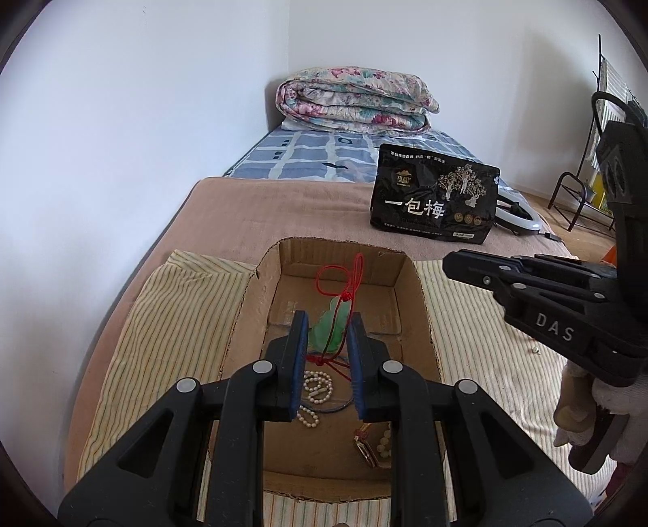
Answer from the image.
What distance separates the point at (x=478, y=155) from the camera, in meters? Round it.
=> 1.47
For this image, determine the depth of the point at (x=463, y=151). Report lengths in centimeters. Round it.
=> 105
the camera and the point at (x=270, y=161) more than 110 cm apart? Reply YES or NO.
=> NO
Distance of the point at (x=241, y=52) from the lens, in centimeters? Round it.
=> 57
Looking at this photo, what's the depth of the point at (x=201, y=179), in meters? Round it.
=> 0.54
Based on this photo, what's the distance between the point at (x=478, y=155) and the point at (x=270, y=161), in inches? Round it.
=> 61
